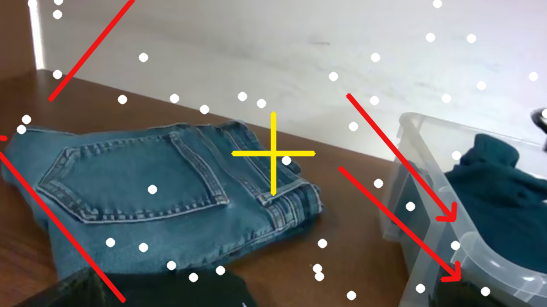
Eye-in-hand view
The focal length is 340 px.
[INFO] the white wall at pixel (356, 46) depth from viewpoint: 55.7 cm.
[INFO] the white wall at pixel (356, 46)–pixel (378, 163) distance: 20.5 cm.
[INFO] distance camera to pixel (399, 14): 52.6 cm.
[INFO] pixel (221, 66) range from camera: 61.5 cm.
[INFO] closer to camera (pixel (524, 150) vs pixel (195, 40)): Pixel (524, 150).
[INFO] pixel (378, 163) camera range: 60.5 cm.
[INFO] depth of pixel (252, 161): 41.6 cm.
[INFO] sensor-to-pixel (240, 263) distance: 33.1 cm.
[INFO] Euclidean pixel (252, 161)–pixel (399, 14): 33.1 cm.
